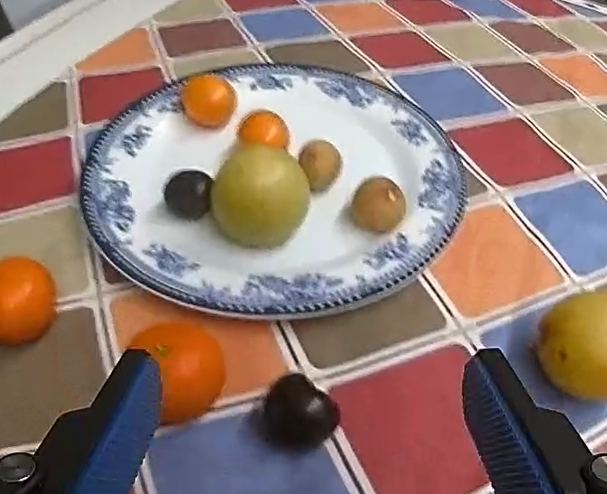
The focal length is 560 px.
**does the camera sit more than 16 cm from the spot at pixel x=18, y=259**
yep

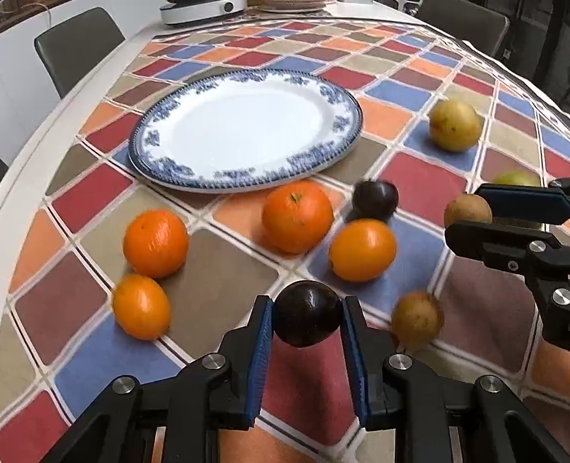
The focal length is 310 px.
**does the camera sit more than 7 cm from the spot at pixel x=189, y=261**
yep

